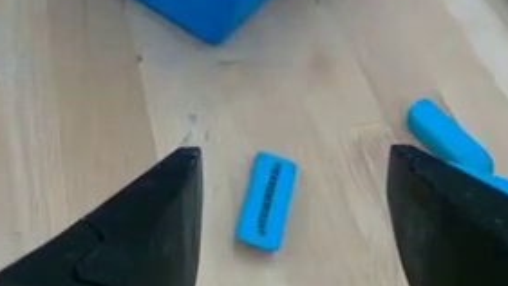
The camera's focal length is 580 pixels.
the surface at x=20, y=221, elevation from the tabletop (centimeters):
0.0
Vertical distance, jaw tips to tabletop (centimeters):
17.0
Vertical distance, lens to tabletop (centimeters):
26.0
